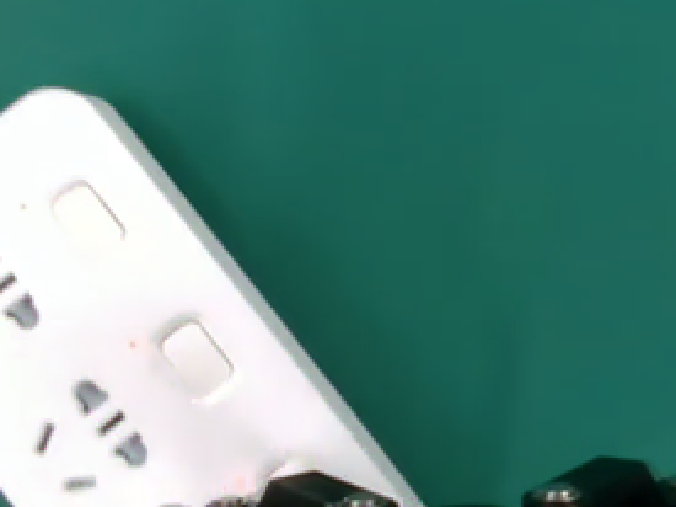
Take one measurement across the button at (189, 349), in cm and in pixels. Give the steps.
Real size ≈ 1.8 cm
Opposite edges: (174, 329), (217, 387)
Apparent size = √((217 - 174)² + (387 - 329)²) = 72 px
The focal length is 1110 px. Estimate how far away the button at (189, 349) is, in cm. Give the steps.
Distance = focal length · real size / apparent size = 1110 · 1.8 / 72 = 27.8 cm
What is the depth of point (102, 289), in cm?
27.3
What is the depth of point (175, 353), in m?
0.273
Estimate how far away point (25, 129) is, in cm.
27.2
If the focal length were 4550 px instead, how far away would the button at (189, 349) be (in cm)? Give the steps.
Distance = focal length · real size / apparent size = 4550 · 1.8 / 72 = 113.8 cm
